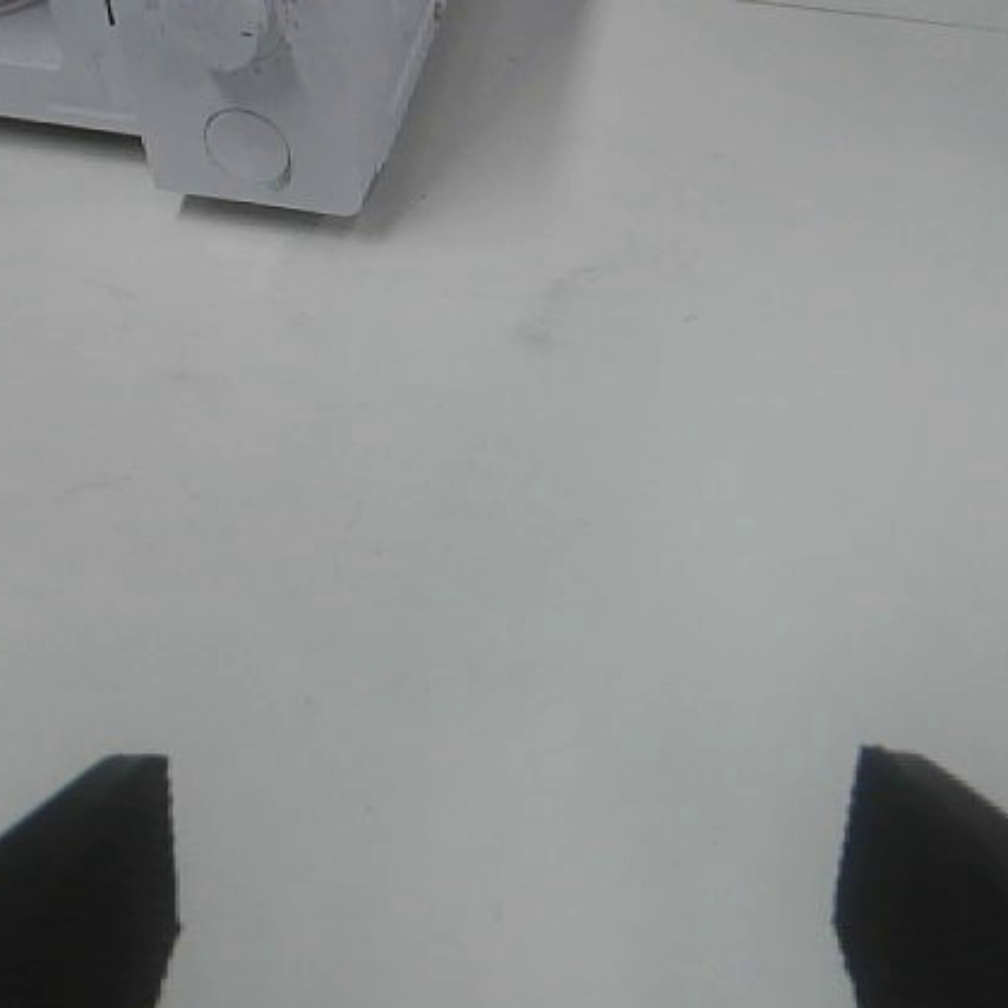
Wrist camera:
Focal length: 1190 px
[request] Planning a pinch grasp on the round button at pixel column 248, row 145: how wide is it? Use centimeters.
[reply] Roughly 3.6 cm.
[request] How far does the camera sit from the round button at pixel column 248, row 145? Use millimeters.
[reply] 505 mm, roughly.
